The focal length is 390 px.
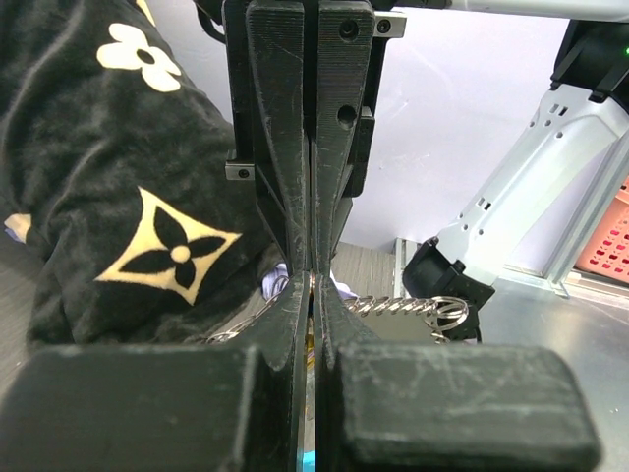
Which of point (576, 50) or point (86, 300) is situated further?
point (86, 300)

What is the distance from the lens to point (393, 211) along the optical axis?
2.444 ft

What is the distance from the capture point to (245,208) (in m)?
0.494

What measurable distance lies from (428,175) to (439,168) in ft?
0.073

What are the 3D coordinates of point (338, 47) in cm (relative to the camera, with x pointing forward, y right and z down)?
(15.2, 1.0, -7.5)

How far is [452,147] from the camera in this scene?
0.668m

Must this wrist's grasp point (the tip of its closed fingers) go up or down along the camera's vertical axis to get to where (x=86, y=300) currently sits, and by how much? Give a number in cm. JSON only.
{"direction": "down", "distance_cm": 4.7}

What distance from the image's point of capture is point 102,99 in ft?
1.393

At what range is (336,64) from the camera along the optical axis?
155 mm

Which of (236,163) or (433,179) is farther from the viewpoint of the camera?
(433,179)

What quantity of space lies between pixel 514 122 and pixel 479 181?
0.111 meters

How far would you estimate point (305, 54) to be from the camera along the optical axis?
0.519 ft

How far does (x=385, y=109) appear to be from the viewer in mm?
660

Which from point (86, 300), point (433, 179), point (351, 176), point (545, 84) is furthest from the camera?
point (433, 179)

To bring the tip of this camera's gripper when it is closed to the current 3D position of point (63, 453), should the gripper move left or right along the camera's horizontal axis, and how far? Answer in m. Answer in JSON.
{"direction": "left", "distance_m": 0.017}

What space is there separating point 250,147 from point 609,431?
50.8 cm

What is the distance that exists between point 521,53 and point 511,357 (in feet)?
2.260

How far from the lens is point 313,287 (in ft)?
0.416

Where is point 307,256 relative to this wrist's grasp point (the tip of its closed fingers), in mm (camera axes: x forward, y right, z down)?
(8, -1, -9)

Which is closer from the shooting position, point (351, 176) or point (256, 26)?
point (256, 26)

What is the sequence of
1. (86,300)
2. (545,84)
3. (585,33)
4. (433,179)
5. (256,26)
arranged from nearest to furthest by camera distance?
(256,26), (585,33), (86,300), (545,84), (433,179)

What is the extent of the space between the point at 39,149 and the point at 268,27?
15.31 inches

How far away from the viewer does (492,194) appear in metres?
0.375

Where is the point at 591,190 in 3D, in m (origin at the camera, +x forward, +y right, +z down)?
(0.636, 0.462, -0.079)

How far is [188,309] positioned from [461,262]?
32.0cm

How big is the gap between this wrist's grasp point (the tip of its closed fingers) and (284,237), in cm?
4.6

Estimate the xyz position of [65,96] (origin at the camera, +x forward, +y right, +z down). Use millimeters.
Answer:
(418, -274, -154)
